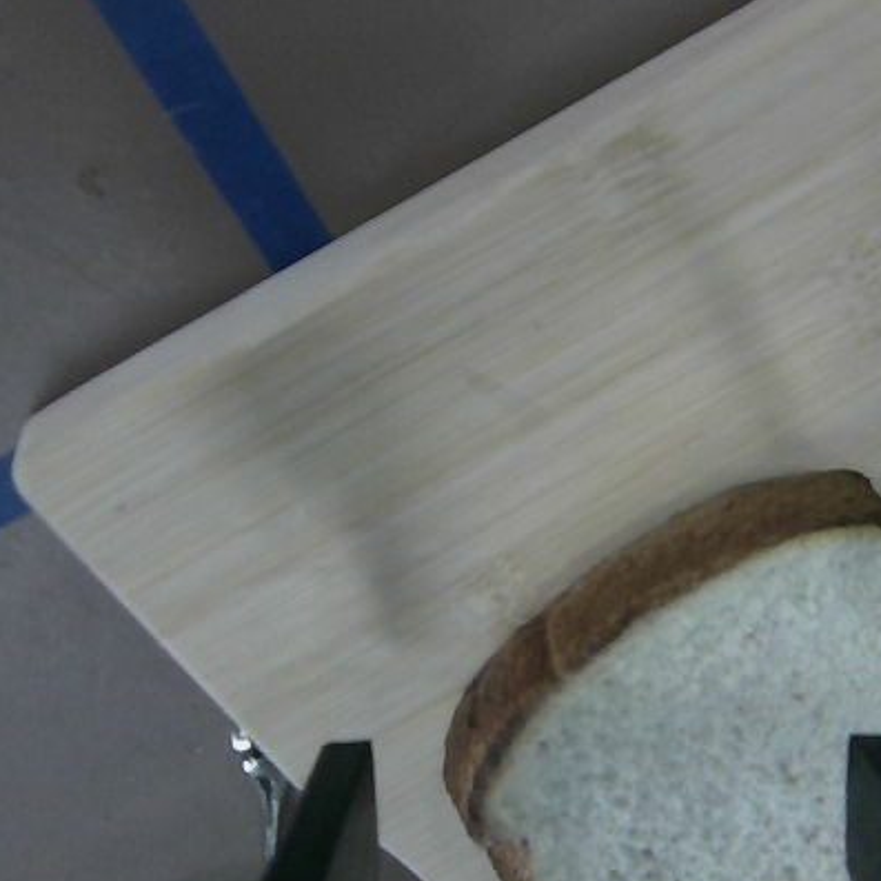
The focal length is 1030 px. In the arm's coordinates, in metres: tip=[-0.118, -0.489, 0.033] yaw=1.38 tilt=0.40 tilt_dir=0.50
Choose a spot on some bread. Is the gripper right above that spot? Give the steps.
Bread: at (646, 746)
Where the gripper would land: (580, 724)
Error right in the image ~ 0.012 m
Error up in the image ~ -0.009 m
Image right, in the arm's axes = (cos(yaw), sin(yaw)) = (cos(1.38), sin(1.38)) = (0.190, 0.982)
Image up, in the arm's axes = (-sin(yaw), cos(yaw)) = (-0.982, 0.190)
Move = error right * image right + error up * image up = 0.012 * (0.190, 0.982) + (-0.009) * (-0.982, 0.190) = (0.011, 0.010) m
New position = tip + move = (-0.118, -0.489) + (0.011, 0.010) = (-0.107, -0.479) m
Length of the move = sqrt(0.011**2 + 0.010**2) = 0.015 m
Lined up (within 0.02 m)? 0.015 < 0.02, so yes
